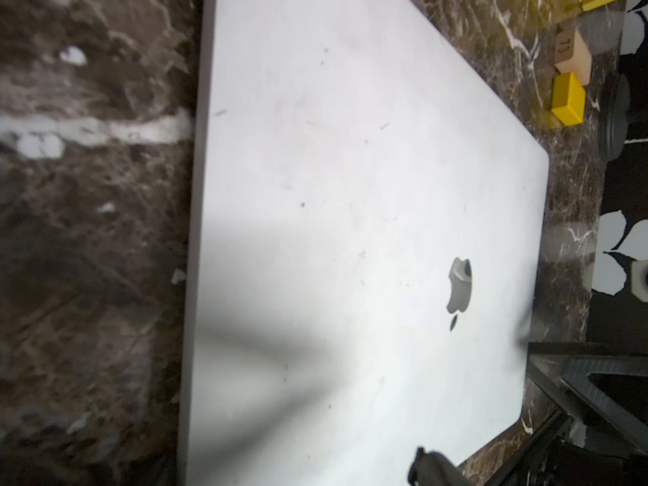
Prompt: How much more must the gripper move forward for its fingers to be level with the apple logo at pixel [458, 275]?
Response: about 10.0 cm

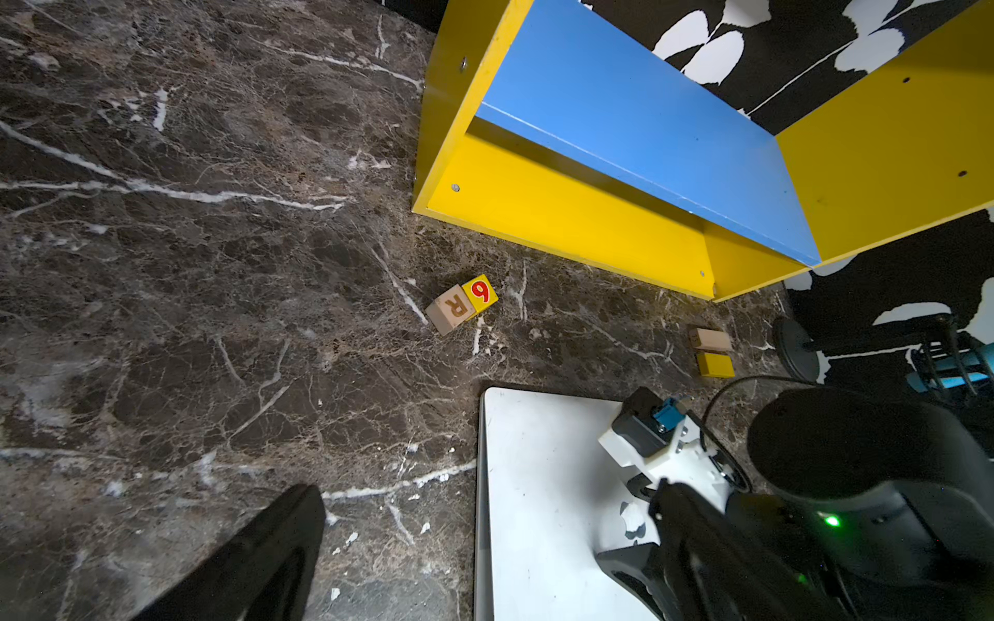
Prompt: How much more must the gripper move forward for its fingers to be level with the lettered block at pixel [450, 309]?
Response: about 21.3 cm

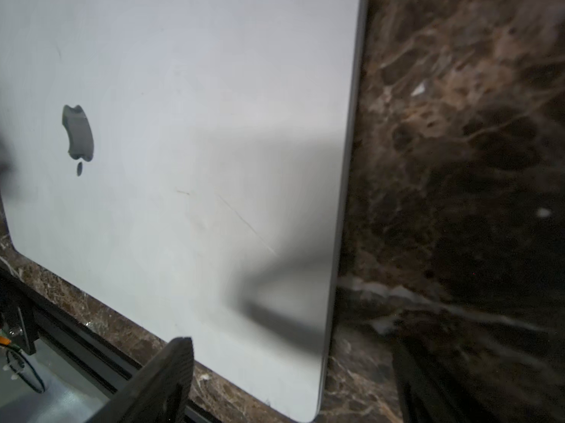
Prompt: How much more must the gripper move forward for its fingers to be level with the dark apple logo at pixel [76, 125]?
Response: about 8.4 cm

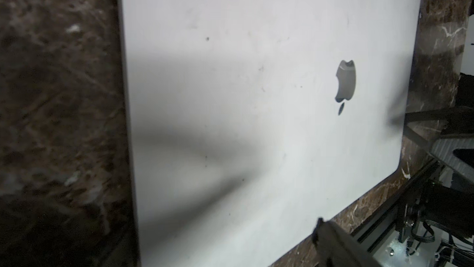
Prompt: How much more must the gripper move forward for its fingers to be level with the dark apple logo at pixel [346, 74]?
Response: about 9.6 cm

